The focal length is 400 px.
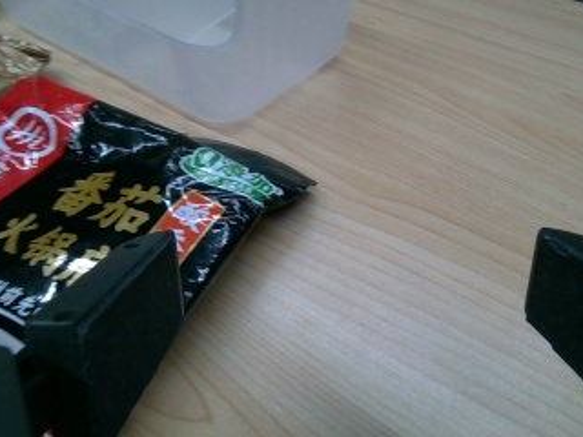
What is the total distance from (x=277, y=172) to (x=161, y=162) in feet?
0.160

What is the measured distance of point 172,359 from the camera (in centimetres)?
14.6

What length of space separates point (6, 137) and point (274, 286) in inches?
5.32

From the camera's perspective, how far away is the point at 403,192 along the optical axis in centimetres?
20.1

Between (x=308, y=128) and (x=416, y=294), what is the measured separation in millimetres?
118

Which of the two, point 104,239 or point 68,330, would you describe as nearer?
point 68,330

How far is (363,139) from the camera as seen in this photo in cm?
22.9

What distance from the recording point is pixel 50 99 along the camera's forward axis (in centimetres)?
19.1

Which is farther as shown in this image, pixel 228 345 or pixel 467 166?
pixel 467 166

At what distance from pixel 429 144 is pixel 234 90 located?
11.5cm

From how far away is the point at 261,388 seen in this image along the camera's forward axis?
0.139 meters

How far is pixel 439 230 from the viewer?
18.6cm

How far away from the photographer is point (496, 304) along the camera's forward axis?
0.160 m

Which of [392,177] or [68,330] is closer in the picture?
[68,330]

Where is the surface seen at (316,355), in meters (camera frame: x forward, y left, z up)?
(0.147, -0.009, -0.051)

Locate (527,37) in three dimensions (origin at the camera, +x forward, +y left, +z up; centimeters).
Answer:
(32.1, -20.0, 15.4)

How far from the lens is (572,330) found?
7.4 centimetres
